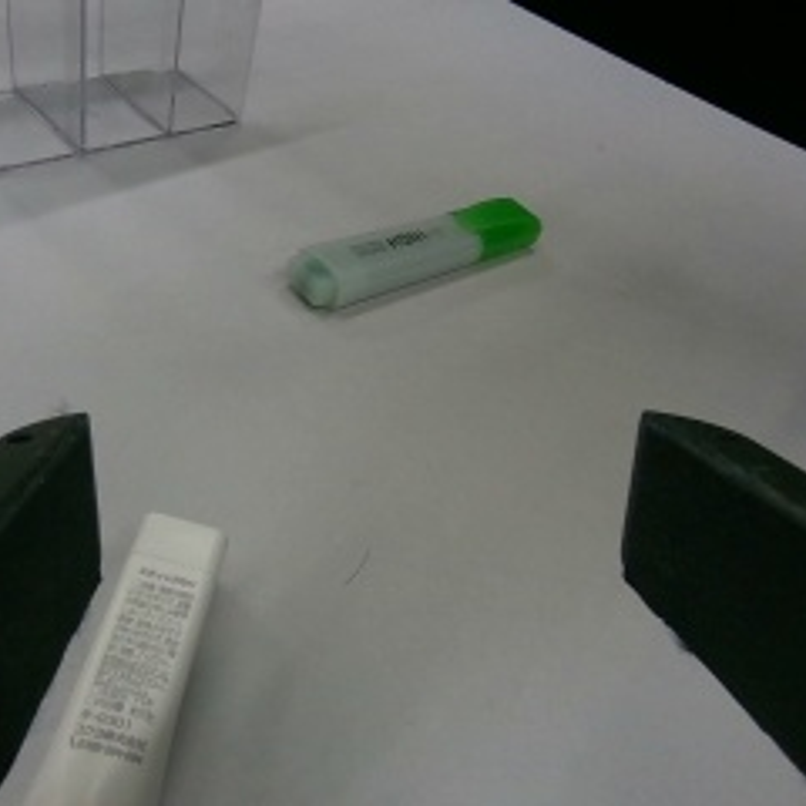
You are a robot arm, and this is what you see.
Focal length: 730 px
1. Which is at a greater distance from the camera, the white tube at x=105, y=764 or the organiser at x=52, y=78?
organiser
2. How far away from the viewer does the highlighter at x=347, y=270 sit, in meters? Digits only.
0.251
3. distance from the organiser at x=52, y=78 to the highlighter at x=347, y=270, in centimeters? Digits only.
12.7
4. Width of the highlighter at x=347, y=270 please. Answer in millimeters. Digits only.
23
